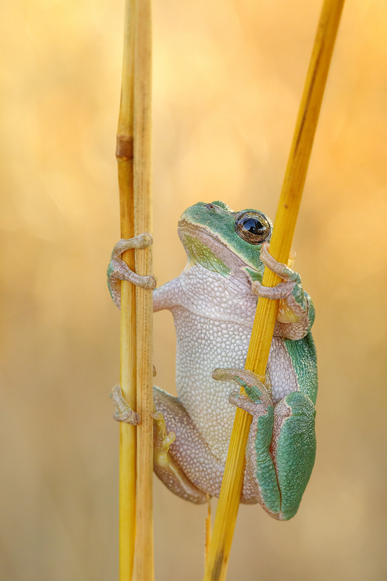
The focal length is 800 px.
Guess how far the frog at 221,363 is from the lens. Answer in a sentence.
The estimated depth of the frog at 221,363 from the camera is 0.107 meters.

Less than 0.21 meters between the lens and the spot at pixel 184,455?
Yes

What distance separates the spot at pixel 131,124 from the camera? Answer in a sentence.
The spot at pixel 131,124 appears at a camera distance of 0.090 meters.

what is distance between the spot at pixel 282,403 and the frog at 221,363
Answer in a sentence.
Measured point to point, the spot at pixel 282,403 and the frog at 221,363 are 0.010 meters apart.

Tell me the distance from the viewpoint to the spot at pixel 225,290. Answer in a sentence.
From the lens, the spot at pixel 225,290 is about 0.106 meters away.

Taking 0.06 meters as the threshold, is the spot at pixel 282,403 beyond it from the camera?
Yes

